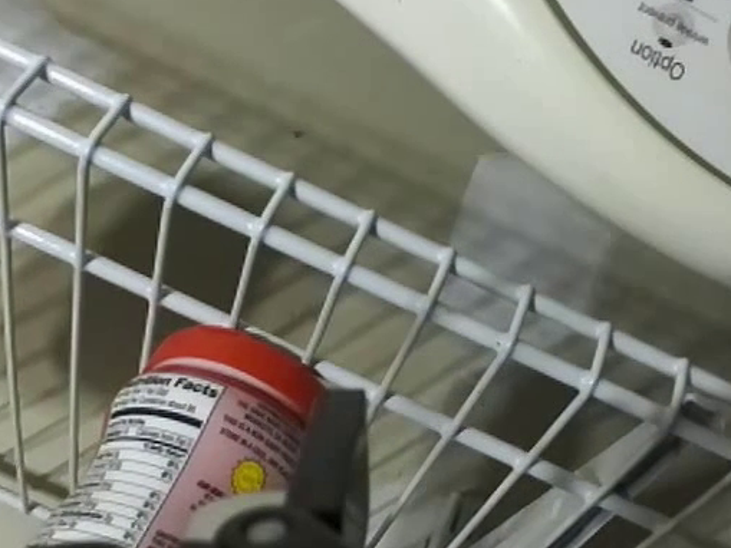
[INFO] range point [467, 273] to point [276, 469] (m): 0.08
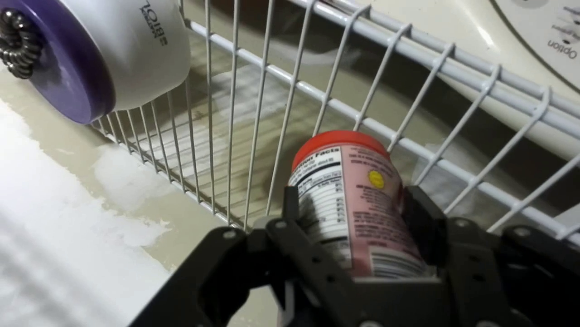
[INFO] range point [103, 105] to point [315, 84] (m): 0.53
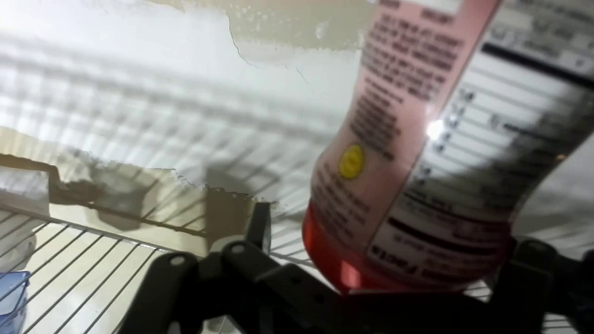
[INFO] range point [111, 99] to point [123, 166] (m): 0.09
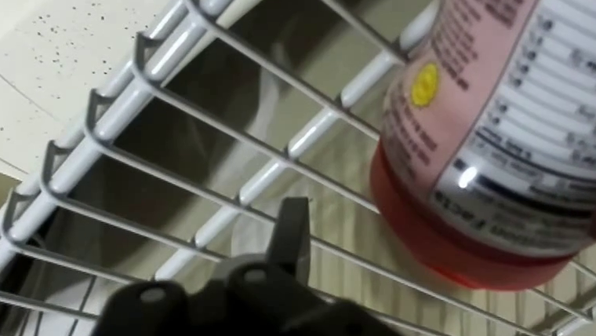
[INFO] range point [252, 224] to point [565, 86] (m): 0.62
